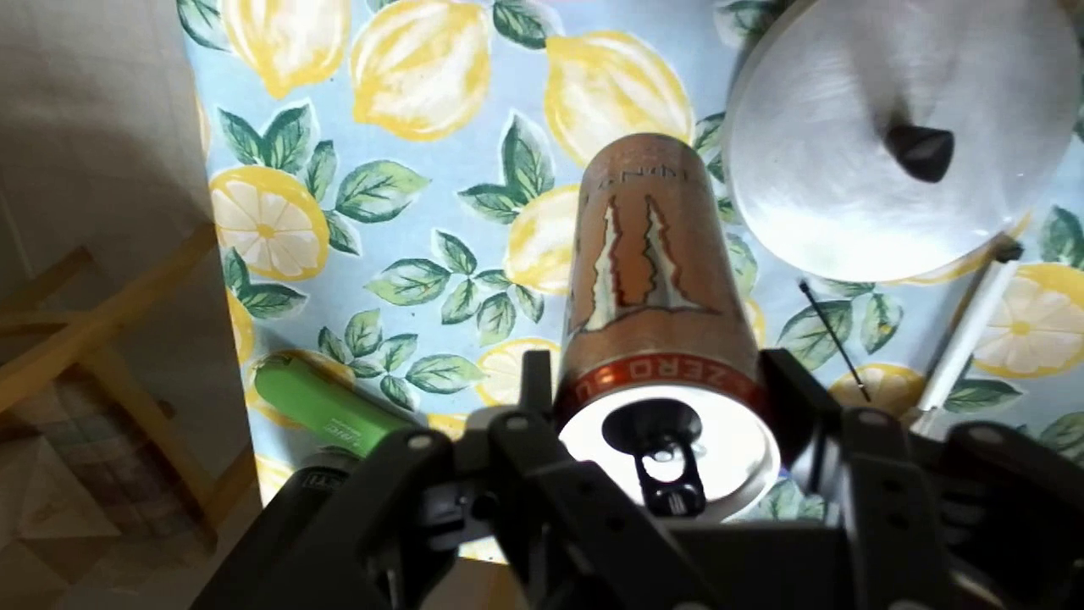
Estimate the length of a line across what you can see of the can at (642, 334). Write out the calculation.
Real span ~ 4.8 cm
Endpoints: (562, 351), (744, 313)
Span in pixels = sqrt((744 - 562)**2 + (351 - 313)**2) = 186 px
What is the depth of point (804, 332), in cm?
37.3
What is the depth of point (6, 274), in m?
1.35
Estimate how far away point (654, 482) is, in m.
0.15
